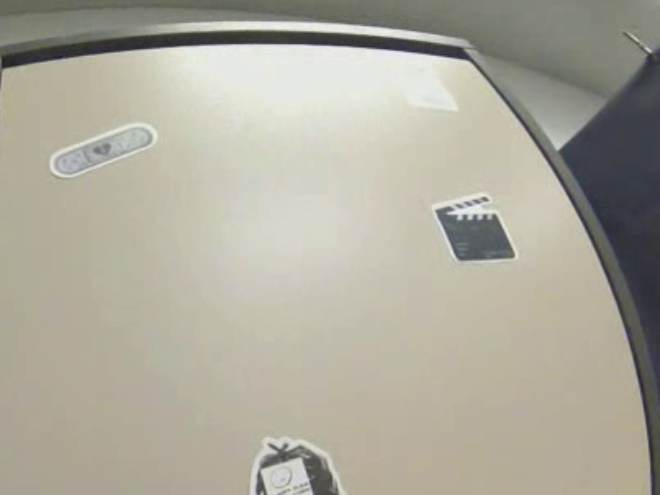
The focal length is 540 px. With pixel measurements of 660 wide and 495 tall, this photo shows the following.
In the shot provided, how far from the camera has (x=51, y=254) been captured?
0.230 m

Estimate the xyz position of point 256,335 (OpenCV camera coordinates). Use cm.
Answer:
(-3.3, 4.5, 23.3)

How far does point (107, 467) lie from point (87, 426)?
2.2 cm

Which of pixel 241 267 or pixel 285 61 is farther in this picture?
pixel 285 61

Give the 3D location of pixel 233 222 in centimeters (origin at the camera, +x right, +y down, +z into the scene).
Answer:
(-4.8, -1.4, 26.3)

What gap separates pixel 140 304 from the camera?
227 millimetres

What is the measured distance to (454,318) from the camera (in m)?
0.264

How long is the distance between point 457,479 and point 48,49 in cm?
39.0

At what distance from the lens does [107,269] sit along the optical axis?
232 mm

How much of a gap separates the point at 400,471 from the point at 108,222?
0.194m

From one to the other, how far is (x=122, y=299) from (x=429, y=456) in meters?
0.166

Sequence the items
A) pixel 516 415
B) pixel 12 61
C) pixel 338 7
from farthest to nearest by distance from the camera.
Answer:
pixel 338 7, pixel 12 61, pixel 516 415

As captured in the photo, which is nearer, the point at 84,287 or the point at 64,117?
the point at 84,287

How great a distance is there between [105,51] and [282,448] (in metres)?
0.310

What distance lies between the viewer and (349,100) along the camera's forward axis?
1.114ft

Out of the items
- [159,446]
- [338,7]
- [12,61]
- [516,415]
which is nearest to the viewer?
[159,446]

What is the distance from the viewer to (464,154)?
334 millimetres

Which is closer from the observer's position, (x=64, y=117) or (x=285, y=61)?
(x=64, y=117)

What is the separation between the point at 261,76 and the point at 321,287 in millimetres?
174

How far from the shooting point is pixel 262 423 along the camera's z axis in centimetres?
21.2

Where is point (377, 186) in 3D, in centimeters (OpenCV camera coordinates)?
(2.9, -3.9, 29.9)

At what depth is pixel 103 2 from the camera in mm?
1649

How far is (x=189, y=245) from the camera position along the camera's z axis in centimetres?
25.0
